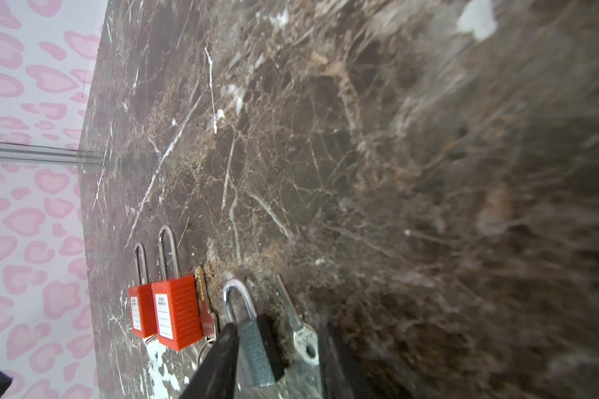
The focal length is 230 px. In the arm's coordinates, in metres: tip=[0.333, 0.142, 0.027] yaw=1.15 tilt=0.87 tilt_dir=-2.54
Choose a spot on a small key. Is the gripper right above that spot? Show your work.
Small key: at (302, 338)
Where the gripper would land: (301, 319)
Offset right in the picture ≈ 0.001 m
Offset up in the picture ≈ -0.009 m
Picture right, in the arm's axes = (cos(yaw), sin(yaw)) = (cos(1.15), sin(1.15)) = (0.408, 0.913)
Picture up, in the arm's axes = (-sin(yaw), cos(yaw)) = (-0.913, 0.408)
Move = offset right * picture right + offset up * picture up = 0.001 * (0.408, 0.913) + (-0.009) * (-0.913, 0.408) = (0.009, -0.003) m
New position = tip + move = (0.333, 0.142) + (0.009, -0.003) = (0.342, 0.139) m
Length of the move = sqrt(0.009^2 + (-0.003)^2) = 0.009 m
Lined up (within 0.02 m)? 0.009 < 0.02, so yes
